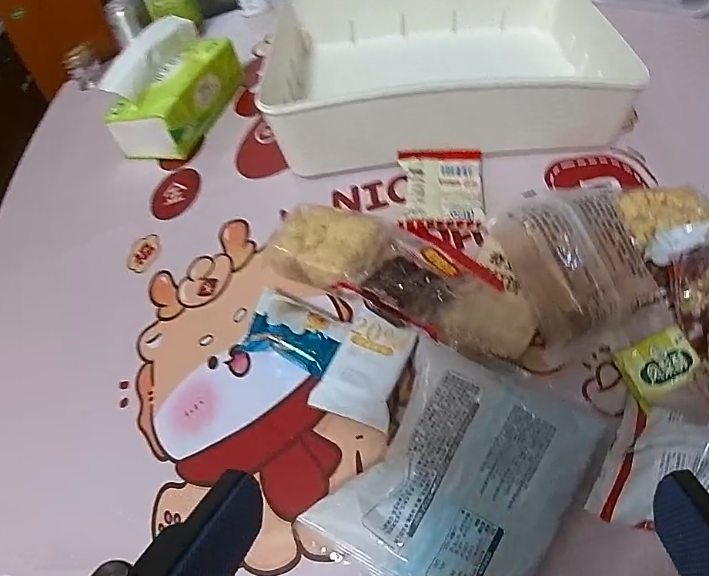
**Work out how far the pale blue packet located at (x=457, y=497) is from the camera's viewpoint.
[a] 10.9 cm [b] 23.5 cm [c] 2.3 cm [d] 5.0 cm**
b

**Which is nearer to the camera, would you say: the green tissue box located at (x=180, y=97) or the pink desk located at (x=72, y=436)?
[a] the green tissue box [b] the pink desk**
b

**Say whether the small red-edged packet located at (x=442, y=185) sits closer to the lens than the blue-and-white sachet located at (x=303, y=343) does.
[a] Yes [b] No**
b

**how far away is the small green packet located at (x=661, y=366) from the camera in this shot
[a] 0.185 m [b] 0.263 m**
b

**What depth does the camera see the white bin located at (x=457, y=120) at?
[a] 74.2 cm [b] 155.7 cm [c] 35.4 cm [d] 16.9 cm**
c

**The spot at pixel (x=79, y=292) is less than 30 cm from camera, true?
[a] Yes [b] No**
b

